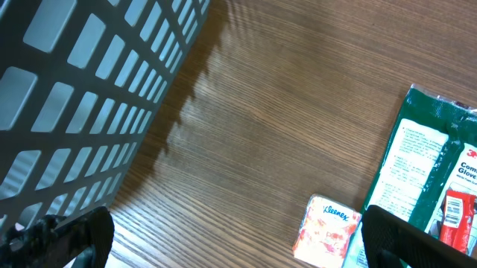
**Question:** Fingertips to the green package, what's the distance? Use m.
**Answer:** I'd put it at 0.284 m.

